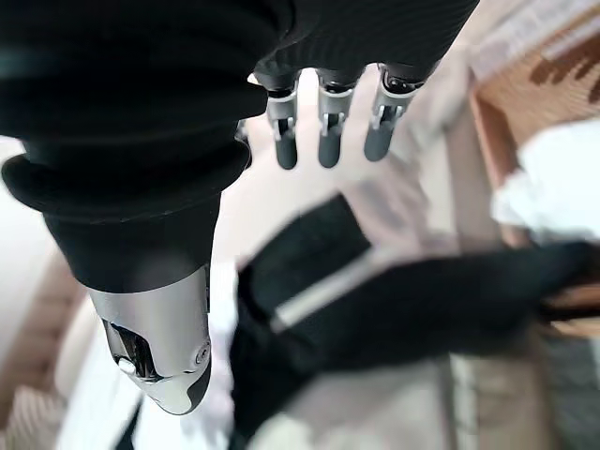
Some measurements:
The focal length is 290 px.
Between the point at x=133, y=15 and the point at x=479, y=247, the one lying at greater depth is the point at x=479, y=247.
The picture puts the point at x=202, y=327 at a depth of 8 cm.
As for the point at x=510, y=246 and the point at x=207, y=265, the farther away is the point at x=510, y=246.
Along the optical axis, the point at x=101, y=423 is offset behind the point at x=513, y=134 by 29 cm.
